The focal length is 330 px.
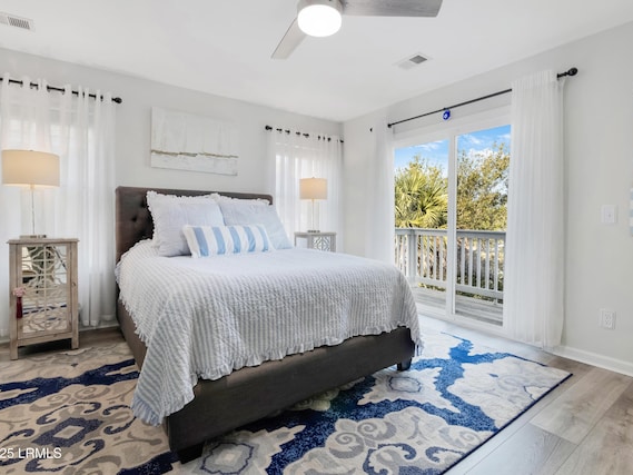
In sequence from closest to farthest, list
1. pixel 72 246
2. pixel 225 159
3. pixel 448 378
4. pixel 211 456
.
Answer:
pixel 211 456
pixel 448 378
pixel 72 246
pixel 225 159

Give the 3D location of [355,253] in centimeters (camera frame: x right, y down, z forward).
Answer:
(55, 22, 461)

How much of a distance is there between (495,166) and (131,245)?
3.61 meters

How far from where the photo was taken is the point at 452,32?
8.01ft

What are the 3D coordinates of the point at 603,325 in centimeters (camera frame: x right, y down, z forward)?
(211, 64, 236)

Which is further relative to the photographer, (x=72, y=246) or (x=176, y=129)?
(x=176, y=129)

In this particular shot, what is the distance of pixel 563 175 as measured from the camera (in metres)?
2.53

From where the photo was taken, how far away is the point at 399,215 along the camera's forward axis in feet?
15.3

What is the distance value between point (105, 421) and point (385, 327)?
158 centimetres

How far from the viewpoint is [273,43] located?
2.67 m

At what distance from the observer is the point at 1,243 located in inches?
110

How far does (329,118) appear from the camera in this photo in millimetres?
4636

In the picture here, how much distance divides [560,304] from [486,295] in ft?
4.31

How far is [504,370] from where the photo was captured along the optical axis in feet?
7.45

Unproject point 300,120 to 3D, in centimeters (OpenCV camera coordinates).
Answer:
(-20, -156, 444)

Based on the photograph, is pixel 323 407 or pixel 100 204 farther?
pixel 100 204

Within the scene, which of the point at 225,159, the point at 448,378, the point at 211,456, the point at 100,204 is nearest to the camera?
the point at 211,456

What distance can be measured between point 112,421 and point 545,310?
2982 millimetres

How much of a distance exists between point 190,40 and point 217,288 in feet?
7.10

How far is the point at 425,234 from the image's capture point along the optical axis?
4565mm

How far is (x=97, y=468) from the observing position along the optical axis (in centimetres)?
138

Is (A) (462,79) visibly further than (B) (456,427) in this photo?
Yes

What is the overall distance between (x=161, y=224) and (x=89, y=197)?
92cm
